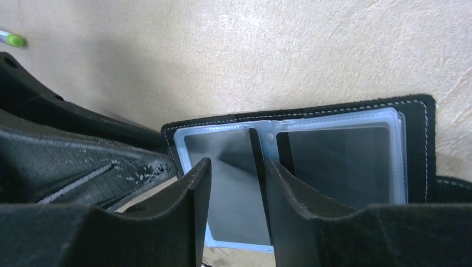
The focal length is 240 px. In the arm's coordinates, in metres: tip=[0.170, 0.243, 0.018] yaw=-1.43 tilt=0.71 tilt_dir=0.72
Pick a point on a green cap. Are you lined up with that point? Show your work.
Green cap: pixel (15, 41)
Going straight down, the gripper lands at: (243, 157)
Offset right in the image ≈ -0.216 m
Offset up in the image ≈ 0.076 m
Image right, in the arm's axes = (cos(yaw), sin(yaw)) = (cos(-1.43), sin(-1.43)) = (0.140, -0.990)
Image up, in the arm's axes = (-sin(yaw), cos(yaw)) = (0.990, 0.140)
Move = offset right × image right + offset up × image up = -0.216 × (0.140, -0.990) + 0.076 × (0.990, 0.140) = (0.045, 0.224) m
New position = tip + move = (0.170, 0.243) + (0.045, 0.224) = (0.215, 0.467) m
Distance to move = √(0.045² + 0.224²) = 0.228 m
Lined up (within 0.02 m)? 0.228 ≥ 0.02, so no
